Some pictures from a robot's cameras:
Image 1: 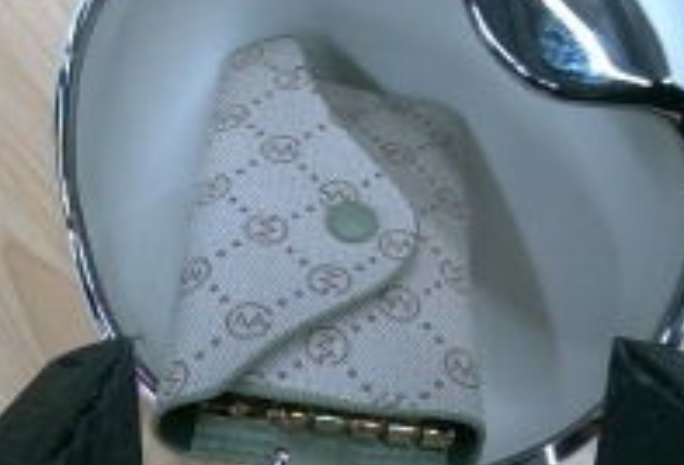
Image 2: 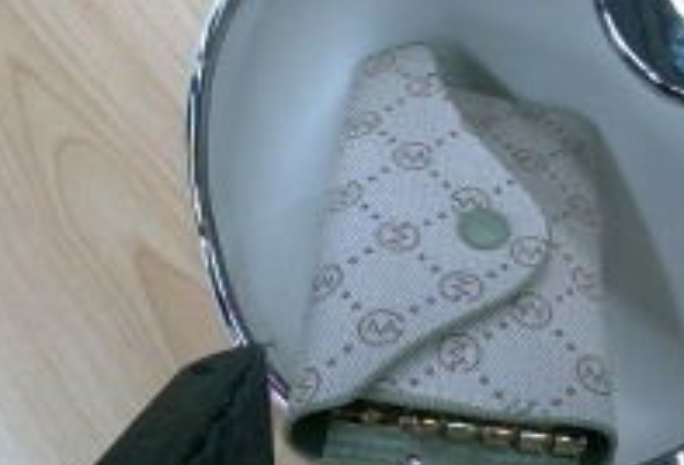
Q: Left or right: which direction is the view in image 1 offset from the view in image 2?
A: right
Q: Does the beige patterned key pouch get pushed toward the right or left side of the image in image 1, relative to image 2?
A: left
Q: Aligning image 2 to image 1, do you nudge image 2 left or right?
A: left
